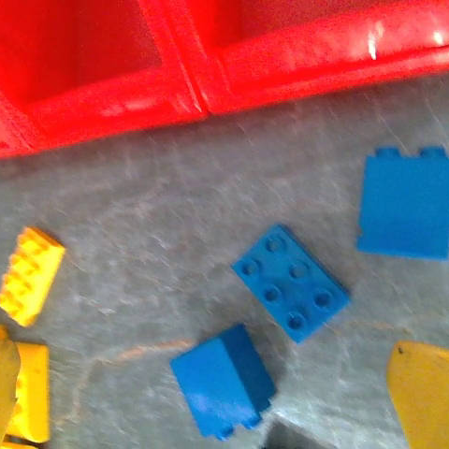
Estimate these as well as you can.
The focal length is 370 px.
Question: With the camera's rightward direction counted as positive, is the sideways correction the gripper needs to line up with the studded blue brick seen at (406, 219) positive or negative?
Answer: positive

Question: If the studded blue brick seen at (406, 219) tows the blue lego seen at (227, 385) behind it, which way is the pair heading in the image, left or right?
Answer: right

